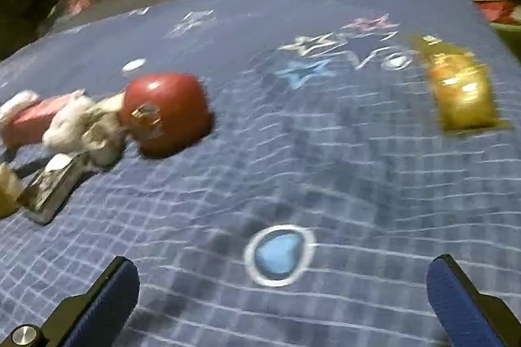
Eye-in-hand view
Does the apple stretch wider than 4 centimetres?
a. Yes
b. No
a
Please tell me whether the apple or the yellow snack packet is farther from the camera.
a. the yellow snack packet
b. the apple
b
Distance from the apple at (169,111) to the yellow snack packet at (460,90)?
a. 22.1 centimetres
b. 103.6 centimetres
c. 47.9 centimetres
a
